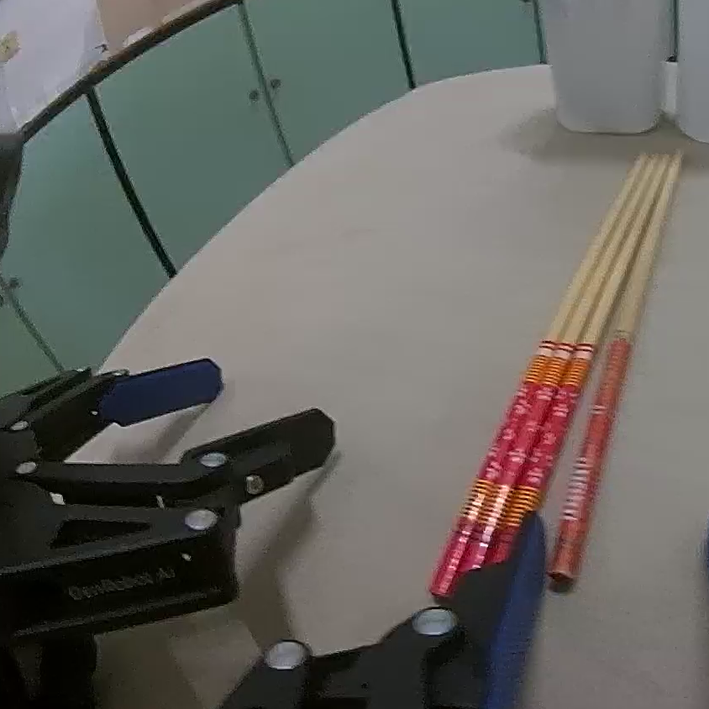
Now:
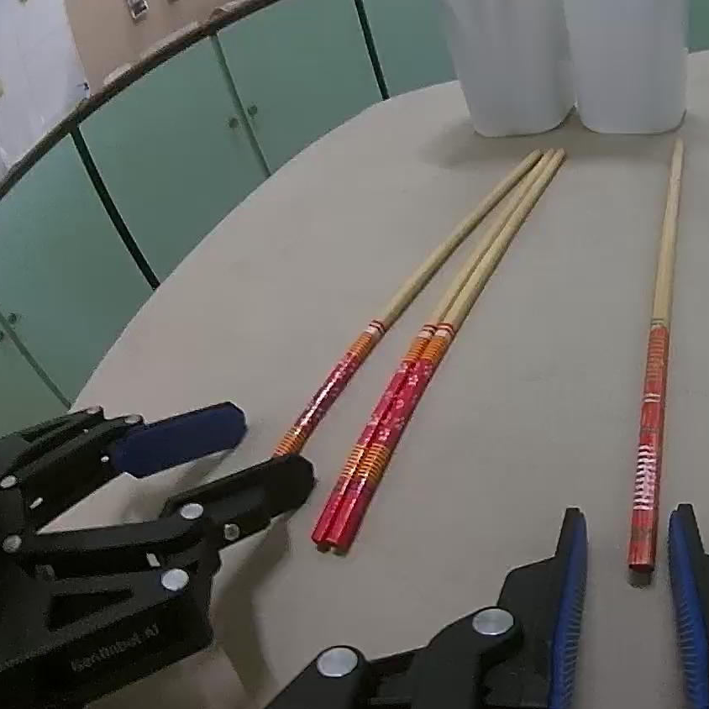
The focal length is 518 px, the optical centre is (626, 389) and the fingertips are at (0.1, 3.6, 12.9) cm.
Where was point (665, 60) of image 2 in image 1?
out of view
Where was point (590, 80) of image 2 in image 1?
[695, 85]
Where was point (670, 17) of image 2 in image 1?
out of view
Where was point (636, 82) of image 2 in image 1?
out of view
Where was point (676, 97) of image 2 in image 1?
out of view
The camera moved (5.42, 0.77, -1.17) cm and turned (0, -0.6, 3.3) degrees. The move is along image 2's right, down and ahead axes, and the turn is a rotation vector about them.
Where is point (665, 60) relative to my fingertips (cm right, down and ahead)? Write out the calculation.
Match in image 1: out of view, so can't triangulate
Depth ≈ 25.2 cm
Right of the camera ≈ 2.3 cm
Down from the camera ≈ -18.8 cm
From the fingertips = (right, down, depth) - fingertips = (2.3, -18.8, 25.2) - (0.1, 3.6, 12.9) = (2.2, -22.4, 12.3) cm
Is that point where the fingertips would close? no
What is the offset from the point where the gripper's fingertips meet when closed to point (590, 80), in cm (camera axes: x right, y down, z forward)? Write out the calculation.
Match in image 1: (695, 85)
Lens distortion: too large to triangulate
Depth ≈ 26.8 cm
Right of the camera ≈ -2.1 cm
Down from the camera ≈ -18.4 cm
From the fingertips = (right, down, depth) - fingertips = (-2.1, -18.4, 26.8) - (0.1, 3.6, 12.9) = (-2.2, -22.0, 13.9) cm
Is that point where the fingertips would close? no
